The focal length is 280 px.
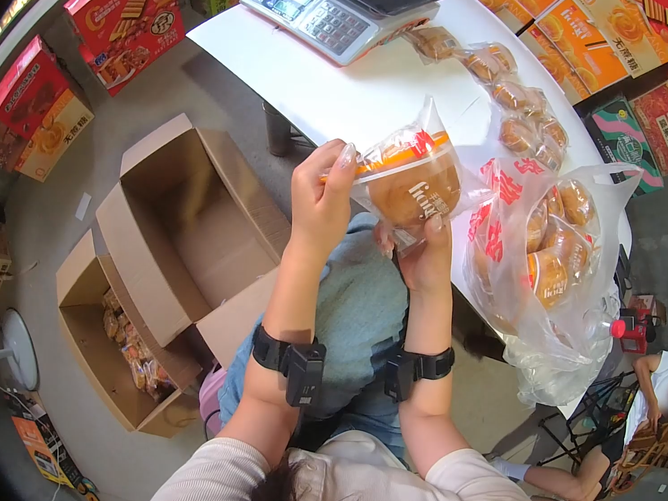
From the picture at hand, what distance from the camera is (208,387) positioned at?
505 millimetres

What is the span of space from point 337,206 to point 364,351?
0.597 feet

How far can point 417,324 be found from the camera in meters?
0.307

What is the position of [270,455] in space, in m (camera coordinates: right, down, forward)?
(-0.065, 0.195, 0.205)

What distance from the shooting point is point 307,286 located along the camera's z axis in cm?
26.2

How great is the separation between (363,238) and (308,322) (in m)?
0.119

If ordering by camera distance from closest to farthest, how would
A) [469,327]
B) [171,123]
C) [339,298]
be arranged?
1. [339,298]
2. [171,123]
3. [469,327]

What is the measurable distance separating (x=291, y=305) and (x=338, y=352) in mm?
87

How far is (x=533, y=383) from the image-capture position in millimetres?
422

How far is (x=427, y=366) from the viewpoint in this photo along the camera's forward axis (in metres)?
0.298

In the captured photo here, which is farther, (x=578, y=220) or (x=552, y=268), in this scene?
(x=578, y=220)

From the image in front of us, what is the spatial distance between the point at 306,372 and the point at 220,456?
0.115 meters

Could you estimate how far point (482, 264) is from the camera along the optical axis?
370 millimetres

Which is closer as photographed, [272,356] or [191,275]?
[272,356]

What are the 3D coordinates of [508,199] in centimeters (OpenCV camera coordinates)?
(24.4, -7.2, 32.8)

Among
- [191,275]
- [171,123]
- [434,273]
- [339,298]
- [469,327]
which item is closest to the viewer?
[434,273]

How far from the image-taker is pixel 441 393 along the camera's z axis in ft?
0.989

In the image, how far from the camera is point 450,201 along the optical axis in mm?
206

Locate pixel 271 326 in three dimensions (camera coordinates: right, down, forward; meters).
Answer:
(-0.064, 0.076, 0.266)

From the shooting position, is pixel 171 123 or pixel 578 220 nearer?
pixel 578 220

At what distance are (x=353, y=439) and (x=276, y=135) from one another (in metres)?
0.757

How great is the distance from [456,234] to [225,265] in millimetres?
642

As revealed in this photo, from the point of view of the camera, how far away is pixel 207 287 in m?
0.781
